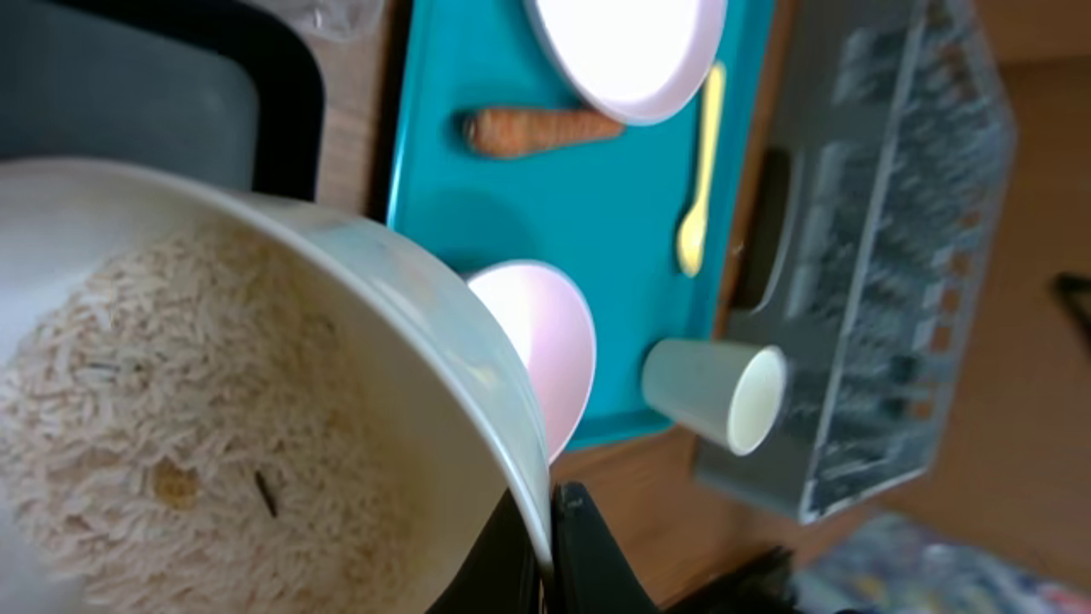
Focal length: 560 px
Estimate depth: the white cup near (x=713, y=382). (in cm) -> About 37.7 cm
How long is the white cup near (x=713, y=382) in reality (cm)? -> About 10.2 cm
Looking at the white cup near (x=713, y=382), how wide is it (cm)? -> About 6.7 cm
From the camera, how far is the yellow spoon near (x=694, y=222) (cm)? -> About 41.9 cm
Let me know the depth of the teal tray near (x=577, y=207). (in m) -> About 0.347 m
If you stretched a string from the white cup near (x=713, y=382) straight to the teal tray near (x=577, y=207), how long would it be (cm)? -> About 15.1 cm
